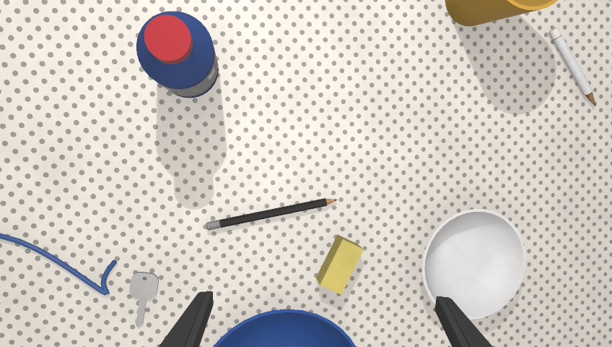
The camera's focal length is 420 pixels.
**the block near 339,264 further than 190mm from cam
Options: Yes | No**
Yes

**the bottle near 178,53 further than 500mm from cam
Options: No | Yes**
No

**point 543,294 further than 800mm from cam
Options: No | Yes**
No

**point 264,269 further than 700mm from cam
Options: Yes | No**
No

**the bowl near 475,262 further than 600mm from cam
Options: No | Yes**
No

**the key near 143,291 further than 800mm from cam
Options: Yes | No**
No

